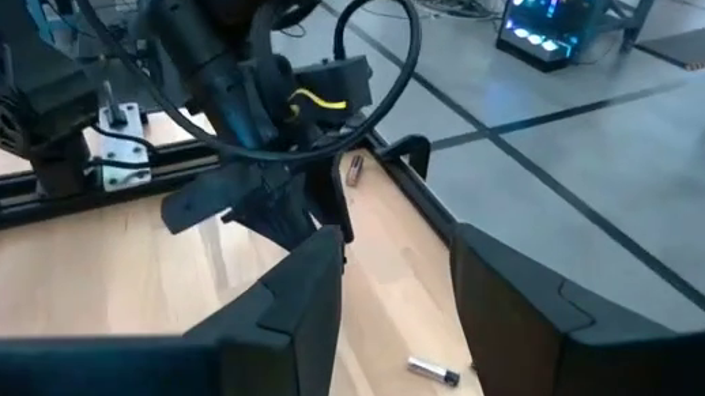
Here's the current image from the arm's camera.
how far ahead of the gripper tips is the black-and-copper battery at x=421, y=366 along its axis
a) 28.0 cm
b) 19.2 cm
b)
How far is the black-and-copper battery at x=421, y=366 laterally from where the fingertips are?
a) left: 4.5 cm
b) right: 4.5 cm
b)
In camera terms, does the TCP go up or down to point at the black-and-copper battery at x=421, y=366?
a) up
b) down
b)
